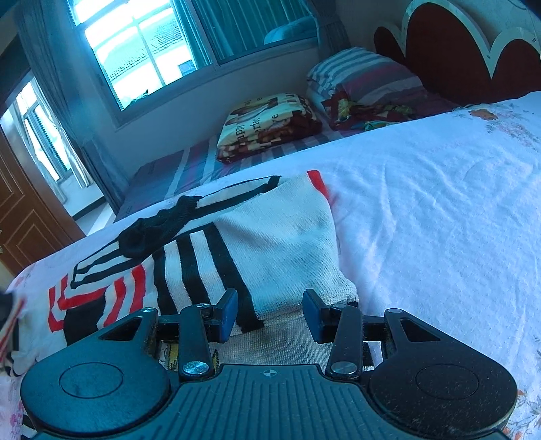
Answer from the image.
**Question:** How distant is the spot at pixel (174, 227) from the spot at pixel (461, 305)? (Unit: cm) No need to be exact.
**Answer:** 34cm.

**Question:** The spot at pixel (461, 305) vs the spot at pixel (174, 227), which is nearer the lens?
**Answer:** The spot at pixel (461, 305).

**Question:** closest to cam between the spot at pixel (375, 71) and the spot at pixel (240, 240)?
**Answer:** The spot at pixel (240, 240).

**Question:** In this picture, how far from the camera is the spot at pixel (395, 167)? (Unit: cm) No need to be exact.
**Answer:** 28cm.

